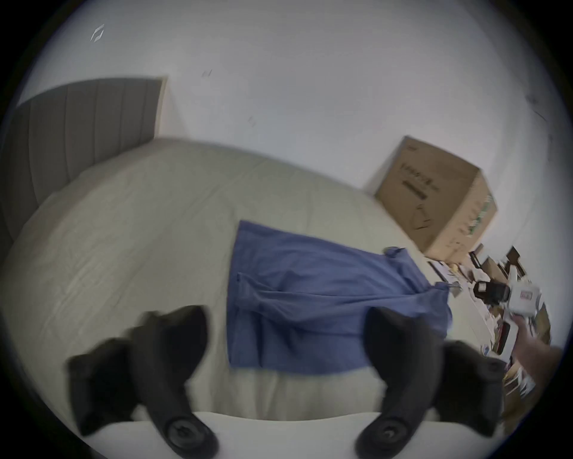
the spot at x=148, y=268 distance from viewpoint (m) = 0.21
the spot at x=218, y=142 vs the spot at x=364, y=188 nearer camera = spot at x=218, y=142
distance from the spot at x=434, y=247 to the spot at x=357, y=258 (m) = 0.54
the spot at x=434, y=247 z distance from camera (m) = 0.60
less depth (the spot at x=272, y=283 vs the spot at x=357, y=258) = spot at x=272, y=283
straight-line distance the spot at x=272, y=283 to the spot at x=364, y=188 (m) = 1.05
